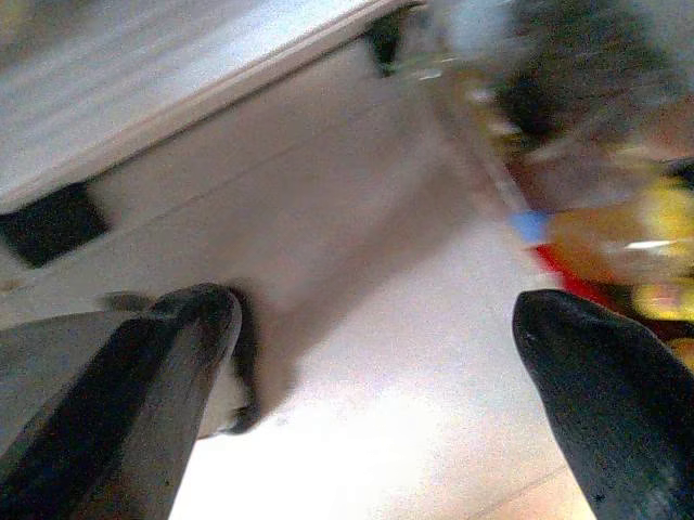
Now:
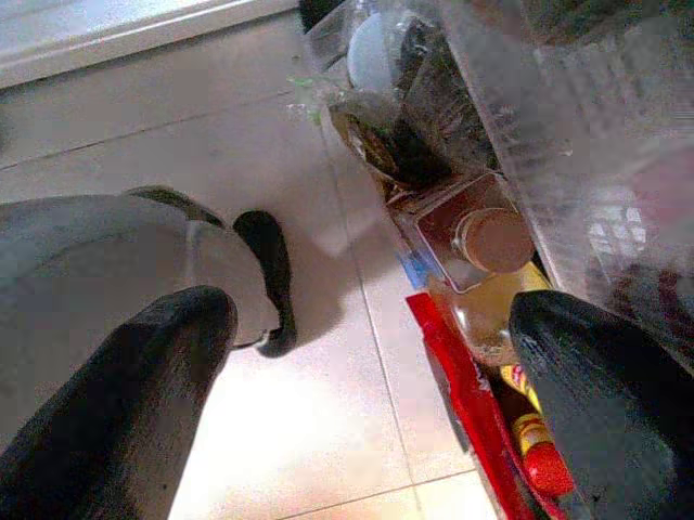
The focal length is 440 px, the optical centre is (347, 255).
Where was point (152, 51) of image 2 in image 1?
[241, 98]
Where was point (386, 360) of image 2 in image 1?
hidden
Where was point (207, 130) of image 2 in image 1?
[302, 159]
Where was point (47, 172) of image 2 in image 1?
[160, 233]
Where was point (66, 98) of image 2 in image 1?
[170, 159]
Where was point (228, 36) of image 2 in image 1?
[308, 69]
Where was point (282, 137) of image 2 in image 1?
[372, 150]
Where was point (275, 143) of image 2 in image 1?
[367, 157]
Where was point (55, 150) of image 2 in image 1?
[165, 210]
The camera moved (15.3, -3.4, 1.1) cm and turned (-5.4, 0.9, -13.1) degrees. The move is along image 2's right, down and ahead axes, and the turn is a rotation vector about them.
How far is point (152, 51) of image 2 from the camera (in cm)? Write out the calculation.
Same point in image 1: (241, 98)
Lens distortion: small
Without the rotation = (241, 98) rotated by (5.4, -0.9, 13.1) degrees = (274, 27)
Parallax in x = 274 - 152 = 122 px
Pixels from centre = 274 - 347 = -73 px
Depth = (focal length * move right - pixels from centre * move ahead) / parallax = (440 * 15.3 - (-73) * 1.1) / 122 = (6732 - (-80.3)) / 122 = 6812.3 / 122 = 55.8 cm
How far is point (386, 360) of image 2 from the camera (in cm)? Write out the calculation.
Same point in image 1: hidden, so can't triangulate
Estimated depth ≈ 65.4 cm
